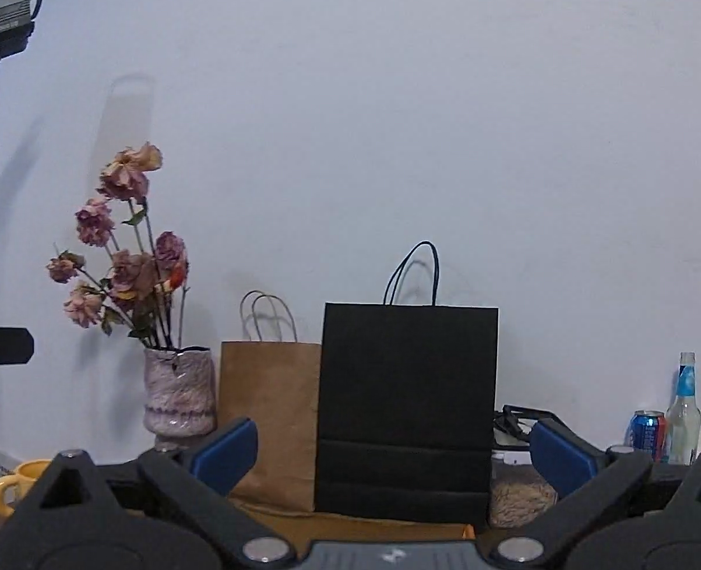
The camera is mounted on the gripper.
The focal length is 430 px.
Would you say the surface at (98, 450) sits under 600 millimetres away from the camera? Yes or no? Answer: no
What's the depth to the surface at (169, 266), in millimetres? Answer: roughly 624 millimetres
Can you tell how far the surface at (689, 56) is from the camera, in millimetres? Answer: roughly 617 millimetres
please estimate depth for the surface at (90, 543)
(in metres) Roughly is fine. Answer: roughly 0.05 metres
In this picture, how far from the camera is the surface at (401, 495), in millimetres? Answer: roughly 567 millimetres
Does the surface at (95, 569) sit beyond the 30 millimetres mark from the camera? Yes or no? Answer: yes
